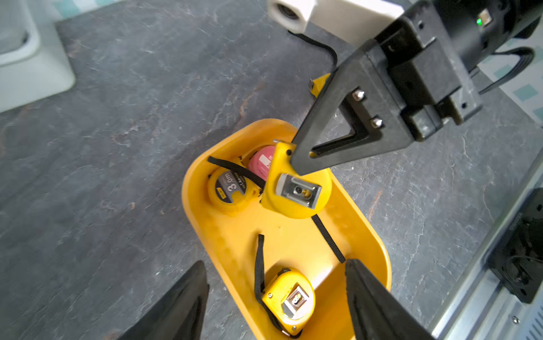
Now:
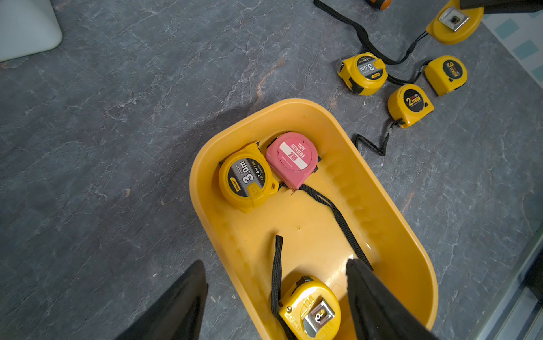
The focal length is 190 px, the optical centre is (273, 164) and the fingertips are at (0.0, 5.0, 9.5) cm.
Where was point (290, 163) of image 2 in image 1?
[268, 172]
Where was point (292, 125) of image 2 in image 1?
[270, 140]
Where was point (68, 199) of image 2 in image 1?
[84, 214]
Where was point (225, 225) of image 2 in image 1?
[215, 228]
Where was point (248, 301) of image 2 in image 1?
[234, 291]
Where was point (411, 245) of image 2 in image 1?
[371, 237]
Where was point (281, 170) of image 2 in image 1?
[261, 179]
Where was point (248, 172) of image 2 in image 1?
[232, 182]
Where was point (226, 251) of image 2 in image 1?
[216, 250]
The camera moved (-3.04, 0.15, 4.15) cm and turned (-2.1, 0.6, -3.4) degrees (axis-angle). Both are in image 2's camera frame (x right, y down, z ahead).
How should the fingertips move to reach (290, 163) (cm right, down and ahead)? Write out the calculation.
Match in image 1: (268, 172)
Lens distortion: small
With the camera's turn undone = (268, 172) rotated by (2.1, -0.6, 3.4) degrees = (266, 165)
Disparity in x = 266 − 290 = -24 px
Pixels from centre = 266 − 273 = -7 px
Depth = (focal length × move right − pixels from centre × move ahead) ÷ disparity = (190 × (-3.04) − (-7) × 4.15) ÷ (-24) = (-577.6 − (-29.05)) ÷ (-24) = -548.55 ÷ (-24) = 22.9 cm
Right of the camera = (x − centre x) × depth ÷ focal length = (290 − 273) × 22.9 ÷ 190 = 2.0 cm
Down from the camera = (y − centre y) × depth ÷ focal length = (163 − 164) × 22.9 ÷ 190 = -0.1 cm
From the fingertips = (right, down, depth) − fingertips = (2.0, -0.1, 22.9) − (0.0, 5.0, 9.5) = (2.0, -5.1, 13.4) cm
Would the fingertips close on that exact spot? no
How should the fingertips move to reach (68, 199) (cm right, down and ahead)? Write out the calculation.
Match in image 1: (84, 214)
Lens distortion: small
With the camera's turn undone = (84, 214) rotated by (2.1, -0.6, 3.4) degrees = (79, 196)
Disparity in x = 79 − 68 = 11 px
Pixels from centre = 79 − 273 = -194 px
Depth = (focal length × move right − pixels from centre × move ahead) ÷ disparity = (190 × (-3.04) − (-194) × 4.15) ÷ 11 = (-577.6 − (-805.1)) ÷ 11 = 227.5 ÷ 11 = 20.7 cm
Right of the camera ≈ -22.4 cm
Down from the camera ≈ 3.5 cm
From the fingertips = (right, down, depth) − fingertips = (-22.4, 3.5, 20.7) − (0.0, 5.0, 9.5) = (-22.4, -1.5, 11.2) cm
Would the fingertips close on that exact spot? no
